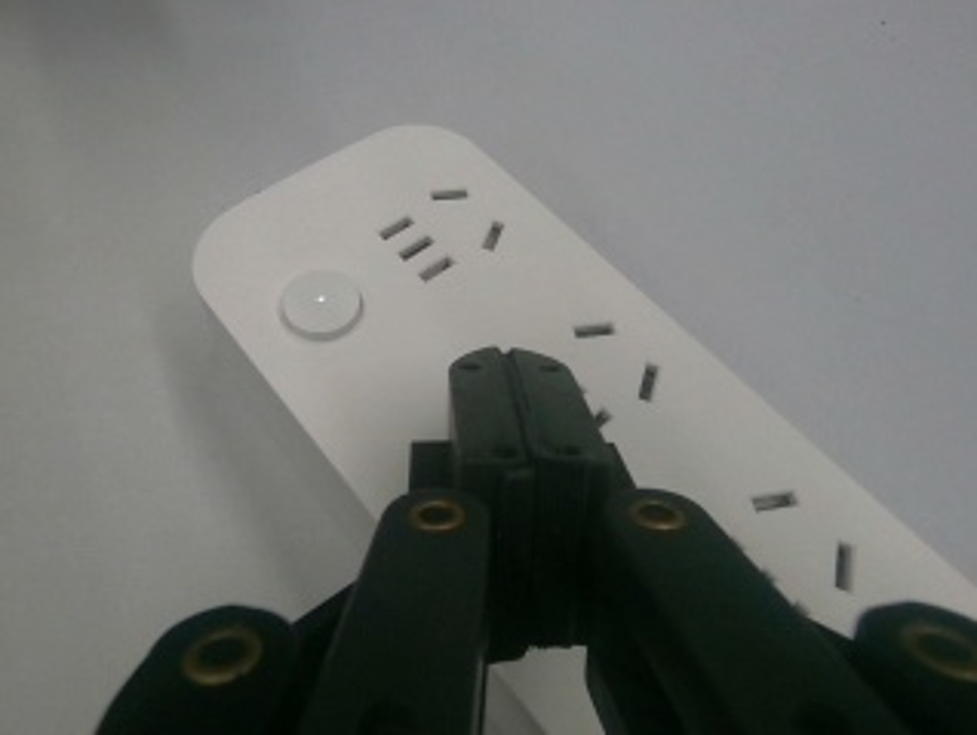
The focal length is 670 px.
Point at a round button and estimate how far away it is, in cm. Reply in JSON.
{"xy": [324, 296], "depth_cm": 12.6}
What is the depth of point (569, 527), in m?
0.074
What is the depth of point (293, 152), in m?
0.189
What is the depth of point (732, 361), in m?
0.162
